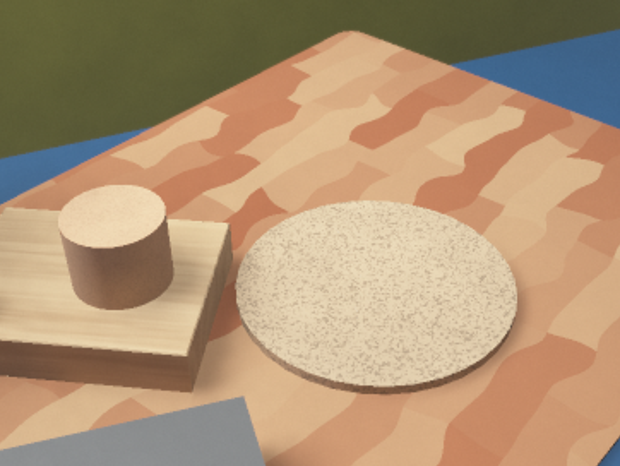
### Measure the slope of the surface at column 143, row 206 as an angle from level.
around 0 deg

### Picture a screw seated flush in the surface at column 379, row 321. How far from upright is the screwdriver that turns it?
around 0 deg

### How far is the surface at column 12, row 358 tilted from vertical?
around 0 deg

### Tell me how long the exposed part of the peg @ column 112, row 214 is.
around 27 millimeters

